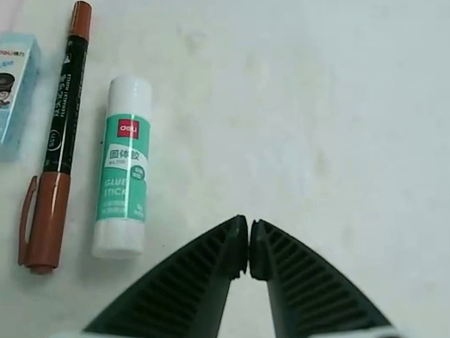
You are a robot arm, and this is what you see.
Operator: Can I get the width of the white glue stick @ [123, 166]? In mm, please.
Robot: 20 mm
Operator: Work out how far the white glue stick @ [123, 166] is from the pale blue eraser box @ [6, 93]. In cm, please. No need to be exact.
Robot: 6 cm
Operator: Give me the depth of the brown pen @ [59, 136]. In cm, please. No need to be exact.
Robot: 18 cm
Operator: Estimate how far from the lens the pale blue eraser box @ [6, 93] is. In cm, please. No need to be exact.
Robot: 17 cm
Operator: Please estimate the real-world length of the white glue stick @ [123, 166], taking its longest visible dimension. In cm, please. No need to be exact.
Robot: 8 cm
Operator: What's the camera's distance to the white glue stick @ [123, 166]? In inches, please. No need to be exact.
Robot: 7 in
